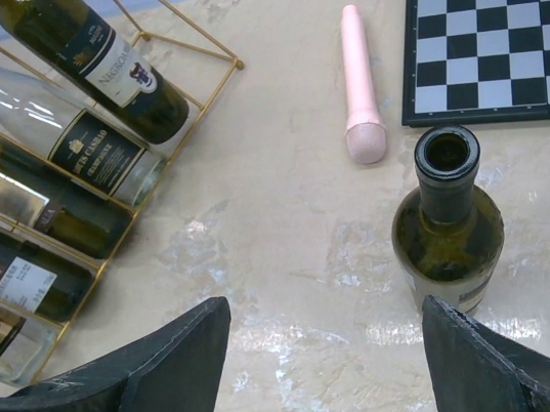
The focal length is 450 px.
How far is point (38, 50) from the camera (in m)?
0.450
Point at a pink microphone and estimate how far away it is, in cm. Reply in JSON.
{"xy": [365, 127], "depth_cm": 49.9}
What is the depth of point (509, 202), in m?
0.481
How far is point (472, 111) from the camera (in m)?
0.502
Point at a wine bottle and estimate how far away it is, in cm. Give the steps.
Position in the image: (51, 122)
Endpoints: (3, 124), (33, 77)
Size in pixels = sqrt((33 - 3)**2 + (124 - 77)**2) = 56 px
True size ~ 6.2 cm
Distance = focal length * true size / size in pixels = 450 * 6.2 / 56 = 49.8 cm
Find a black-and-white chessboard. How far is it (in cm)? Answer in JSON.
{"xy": [504, 66], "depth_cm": 51.0}
